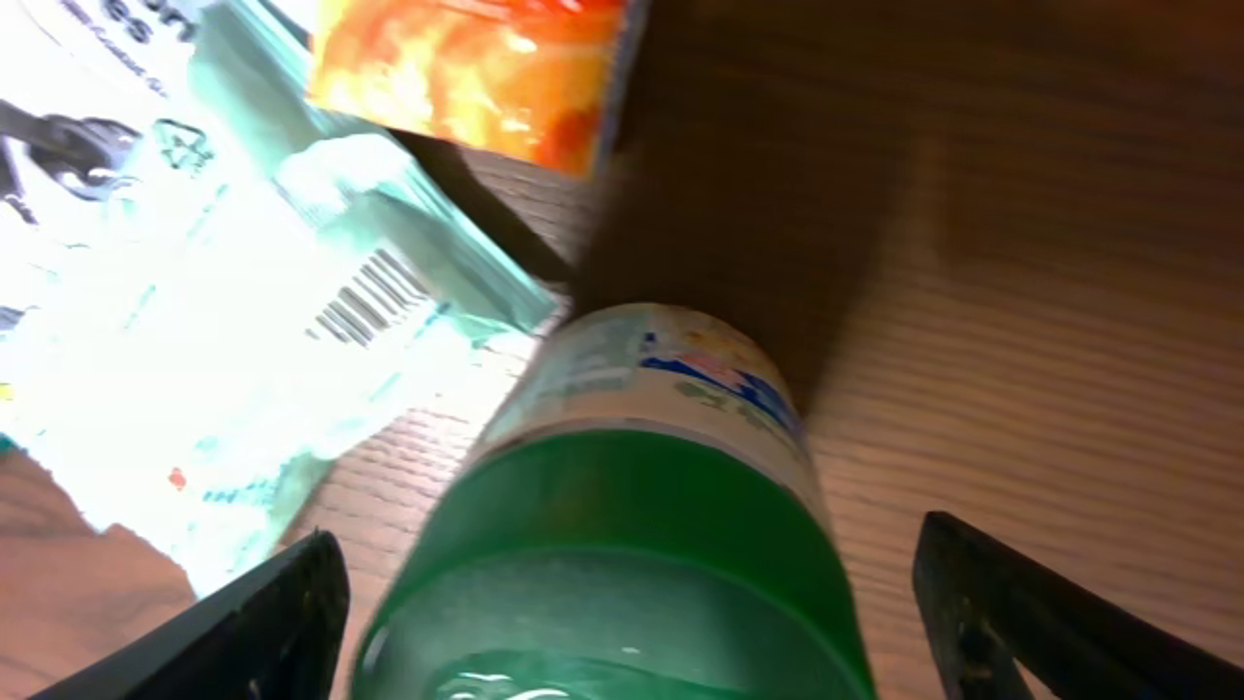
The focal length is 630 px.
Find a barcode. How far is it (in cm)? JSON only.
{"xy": [381, 300], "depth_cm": 12.3}
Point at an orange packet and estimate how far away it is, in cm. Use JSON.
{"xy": [490, 74], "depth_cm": 10.0}
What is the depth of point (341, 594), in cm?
9.4
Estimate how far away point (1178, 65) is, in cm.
11.3
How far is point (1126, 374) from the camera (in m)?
0.134
